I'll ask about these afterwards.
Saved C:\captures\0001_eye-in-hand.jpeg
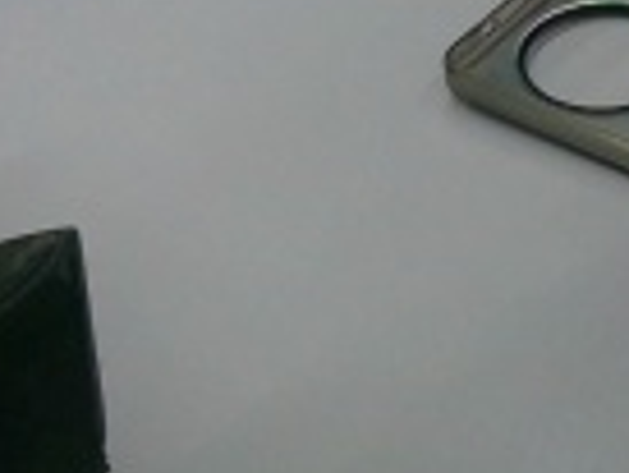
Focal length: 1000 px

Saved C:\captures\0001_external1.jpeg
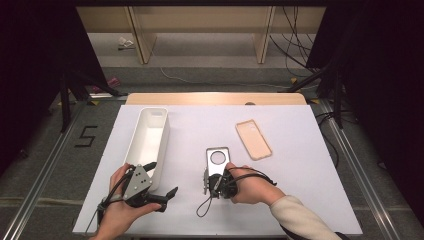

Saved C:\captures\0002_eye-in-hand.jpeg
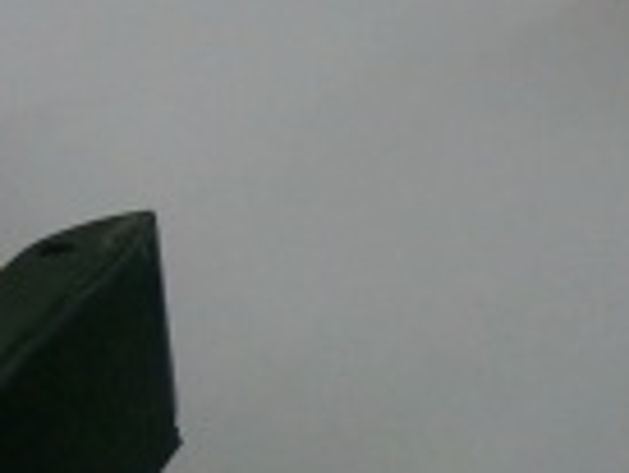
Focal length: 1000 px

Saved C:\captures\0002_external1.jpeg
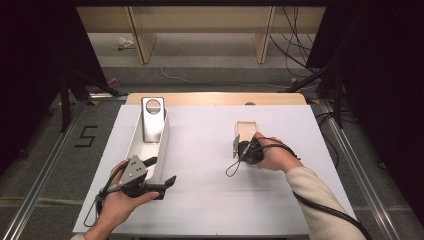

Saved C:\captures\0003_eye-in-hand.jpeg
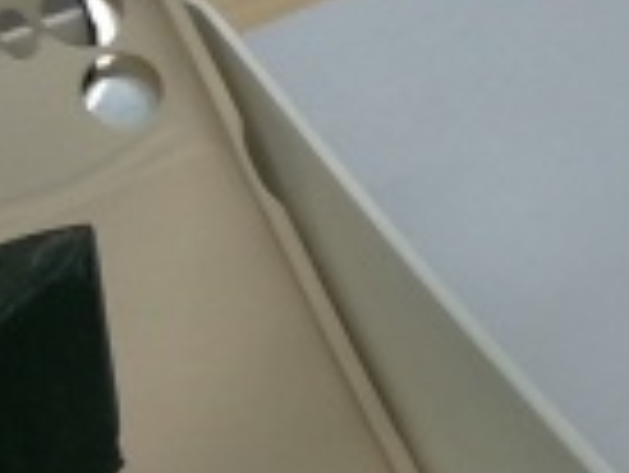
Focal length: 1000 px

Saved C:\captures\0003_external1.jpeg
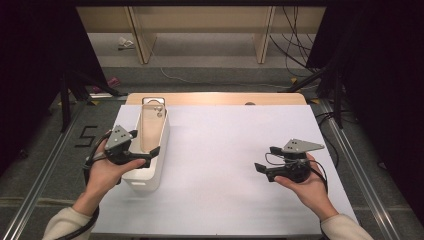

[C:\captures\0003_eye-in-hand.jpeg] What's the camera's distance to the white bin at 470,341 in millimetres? 165 millimeters
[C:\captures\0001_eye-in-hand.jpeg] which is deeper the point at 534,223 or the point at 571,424 The point at 534,223
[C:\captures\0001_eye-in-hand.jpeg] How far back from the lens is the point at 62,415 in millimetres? 90 millimeters
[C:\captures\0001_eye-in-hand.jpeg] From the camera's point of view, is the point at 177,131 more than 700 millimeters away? Nope
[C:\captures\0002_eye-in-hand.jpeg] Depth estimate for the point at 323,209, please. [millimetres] 286 millimeters
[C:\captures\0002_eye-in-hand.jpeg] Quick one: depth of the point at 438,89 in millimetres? 319 millimeters
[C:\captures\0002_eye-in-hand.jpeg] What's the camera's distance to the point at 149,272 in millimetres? 95 millimeters
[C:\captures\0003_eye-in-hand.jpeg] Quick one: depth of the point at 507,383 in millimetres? 157 millimeters
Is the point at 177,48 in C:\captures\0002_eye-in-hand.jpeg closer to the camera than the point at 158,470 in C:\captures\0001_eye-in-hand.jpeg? Nope
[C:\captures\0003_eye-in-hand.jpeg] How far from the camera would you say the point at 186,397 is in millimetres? 232 millimeters
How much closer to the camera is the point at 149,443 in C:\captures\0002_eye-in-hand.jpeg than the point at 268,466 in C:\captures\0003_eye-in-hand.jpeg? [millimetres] 135 millimeters
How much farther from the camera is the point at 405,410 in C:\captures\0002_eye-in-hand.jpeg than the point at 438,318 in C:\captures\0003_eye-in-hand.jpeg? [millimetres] 58 millimeters
